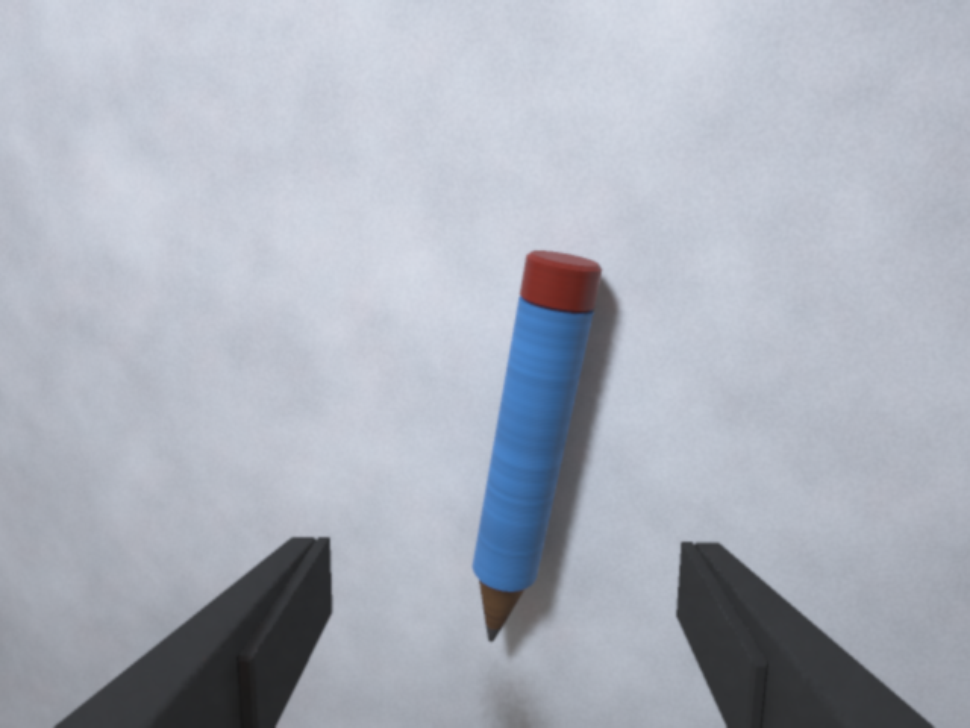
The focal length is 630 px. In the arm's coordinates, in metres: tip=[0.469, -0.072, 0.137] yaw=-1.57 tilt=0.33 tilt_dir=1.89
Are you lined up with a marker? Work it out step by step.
Marker: at (532, 425)
Where the gripper would land: (568, 466)
Offset right in the picture ≈ -0.005 m
Offset up in the picture ≈ 0.017 m
Picture right, in the arm's axes = (cos(yaw), sin(yaw)) = (cos(-1.57), sin(-1.57)) = (0.001, -1.000)
Picture up, in the arm's axes = (-sin(yaw), cos(yaw)) = (1.000, 0.001)
Move = offset right × picture right + offset up × picture up = -0.005 × (0.001, -1.000) + 0.017 × (1.000, 0.001) = (0.017, 0.005) m
Goal = tip + move = (0.469, -0.072) + (0.017, 0.005) = (0.486, -0.067) m
Distance to move = √(0.017² + 0.005²) = 0.018 m
Lined up (within 0.02 m)? 0.018 < 0.02, so yes
